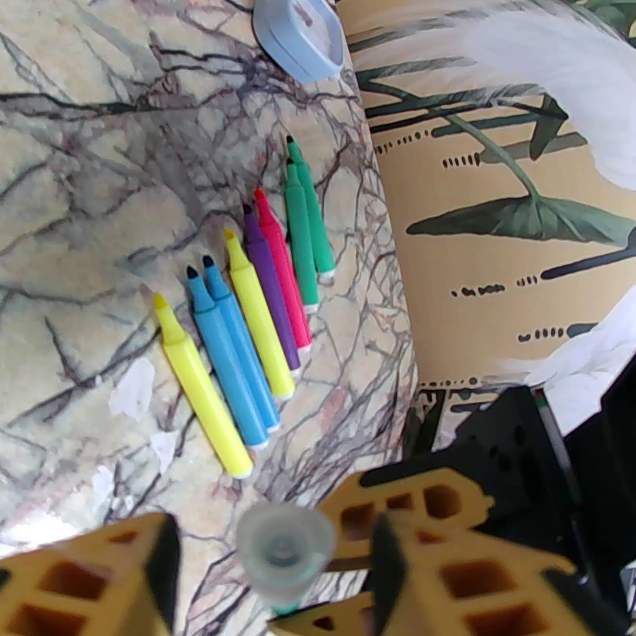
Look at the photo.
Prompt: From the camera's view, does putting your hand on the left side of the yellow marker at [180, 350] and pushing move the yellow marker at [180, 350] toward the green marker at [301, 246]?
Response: yes

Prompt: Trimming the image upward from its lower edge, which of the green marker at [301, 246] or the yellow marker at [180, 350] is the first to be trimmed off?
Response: the yellow marker

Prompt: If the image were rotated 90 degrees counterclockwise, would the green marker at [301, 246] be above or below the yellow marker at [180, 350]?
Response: above

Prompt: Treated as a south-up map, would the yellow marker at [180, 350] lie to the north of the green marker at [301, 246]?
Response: yes

